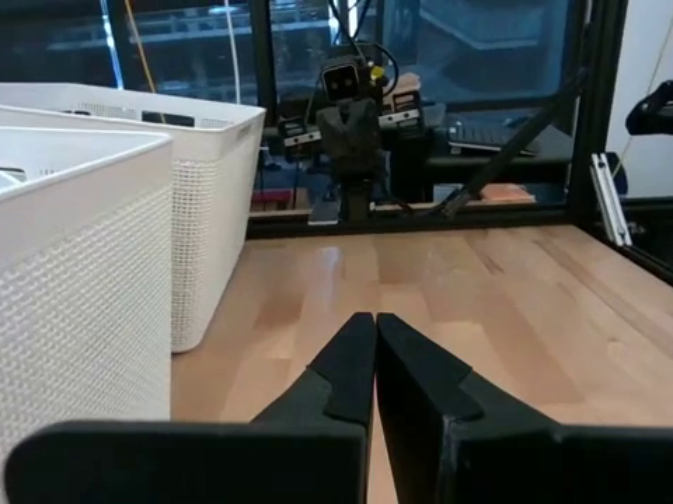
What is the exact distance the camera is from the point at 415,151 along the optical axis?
1.03 m

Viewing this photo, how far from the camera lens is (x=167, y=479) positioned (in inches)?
1.37

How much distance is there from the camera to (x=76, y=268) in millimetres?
176

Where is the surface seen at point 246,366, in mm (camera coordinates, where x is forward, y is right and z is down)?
(408, -82, 104)

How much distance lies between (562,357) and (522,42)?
6.701 ft

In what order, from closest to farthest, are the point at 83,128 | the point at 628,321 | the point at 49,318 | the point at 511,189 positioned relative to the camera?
the point at 49,318
the point at 83,128
the point at 628,321
the point at 511,189

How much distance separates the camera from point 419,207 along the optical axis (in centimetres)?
84.5

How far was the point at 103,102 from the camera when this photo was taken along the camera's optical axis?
0.67 meters

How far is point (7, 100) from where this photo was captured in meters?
0.52

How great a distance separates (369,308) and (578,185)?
0.44m

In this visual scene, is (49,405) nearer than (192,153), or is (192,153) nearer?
(49,405)

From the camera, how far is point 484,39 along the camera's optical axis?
2053 mm

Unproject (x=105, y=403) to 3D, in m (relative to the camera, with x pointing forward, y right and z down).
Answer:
(0.215, -0.113, 0.074)

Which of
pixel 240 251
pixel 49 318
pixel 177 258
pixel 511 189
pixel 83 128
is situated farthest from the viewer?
pixel 511 189

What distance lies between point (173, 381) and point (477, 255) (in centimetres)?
43.5

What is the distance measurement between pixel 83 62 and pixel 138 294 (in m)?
3.50

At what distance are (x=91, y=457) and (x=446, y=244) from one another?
0.68 meters

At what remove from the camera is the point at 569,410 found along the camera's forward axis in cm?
33.7

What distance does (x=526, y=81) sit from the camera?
2101mm

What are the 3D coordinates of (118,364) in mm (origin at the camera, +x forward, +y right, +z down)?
(225, -111, 57)

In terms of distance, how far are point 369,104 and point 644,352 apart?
15.03 inches

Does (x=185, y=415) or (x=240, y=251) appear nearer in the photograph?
(x=185, y=415)
